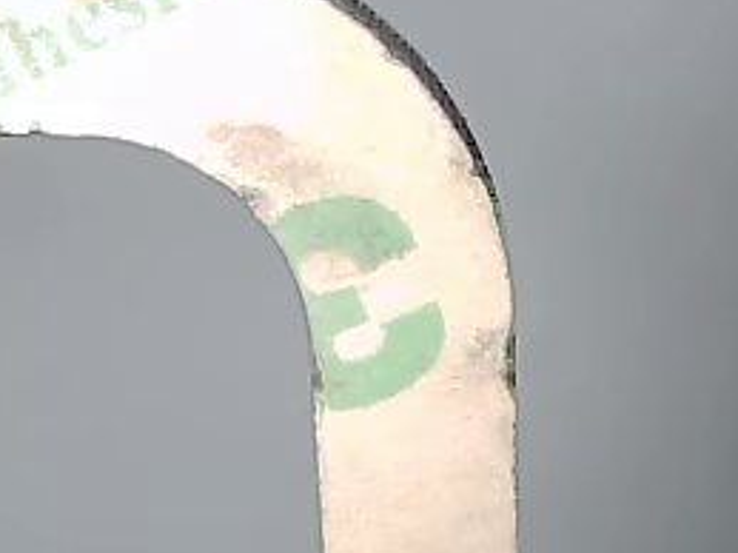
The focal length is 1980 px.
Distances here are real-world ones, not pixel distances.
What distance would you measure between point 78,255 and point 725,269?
0.069 m

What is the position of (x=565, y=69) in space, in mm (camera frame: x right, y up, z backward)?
(18, 20, -185)

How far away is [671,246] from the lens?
0.190 metres

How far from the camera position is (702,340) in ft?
0.638

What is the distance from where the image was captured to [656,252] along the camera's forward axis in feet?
0.626

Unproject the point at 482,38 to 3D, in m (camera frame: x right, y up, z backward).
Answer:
(0.011, 0.023, -0.185)

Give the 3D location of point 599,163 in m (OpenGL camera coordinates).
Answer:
(0.022, 0.011, -0.188)

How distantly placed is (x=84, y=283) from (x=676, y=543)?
7.0cm

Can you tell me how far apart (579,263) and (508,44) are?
0.080ft

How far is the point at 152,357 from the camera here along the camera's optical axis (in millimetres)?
215

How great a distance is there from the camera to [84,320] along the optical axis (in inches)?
8.45

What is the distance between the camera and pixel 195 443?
0.220 meters

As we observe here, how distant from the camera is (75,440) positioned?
0.224 m

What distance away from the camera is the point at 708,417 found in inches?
7.81

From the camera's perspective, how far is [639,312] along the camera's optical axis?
7.68 inches
